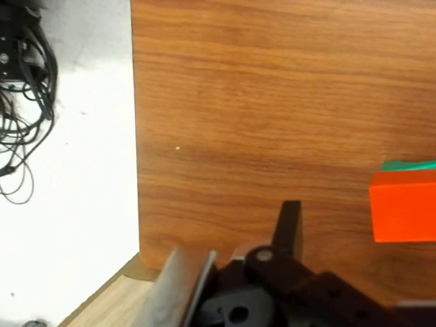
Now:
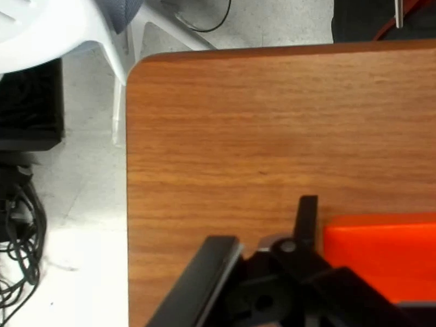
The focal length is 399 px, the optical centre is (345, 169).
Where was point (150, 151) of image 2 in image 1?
out of view
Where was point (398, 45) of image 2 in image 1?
out of view
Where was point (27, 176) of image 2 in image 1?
[35, 18]
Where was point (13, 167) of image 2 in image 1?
[21, 8]
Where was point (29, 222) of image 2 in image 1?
[41, 65]
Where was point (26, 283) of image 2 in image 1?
[42, 123]
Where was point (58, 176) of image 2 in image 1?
[66, 22]
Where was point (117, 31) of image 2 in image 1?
out of view
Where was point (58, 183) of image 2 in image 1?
[67, 29]
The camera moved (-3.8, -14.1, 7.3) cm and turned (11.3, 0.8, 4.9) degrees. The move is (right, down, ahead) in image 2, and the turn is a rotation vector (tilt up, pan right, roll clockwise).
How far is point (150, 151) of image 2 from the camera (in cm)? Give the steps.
Same point in image 1: out of view, so can't triangulate
Estimated depth ~ 20.3 cm
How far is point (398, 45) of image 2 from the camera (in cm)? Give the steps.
Same point in image 1: out of view, so can't triangulate
Estimated depth ~ 17.9 cm
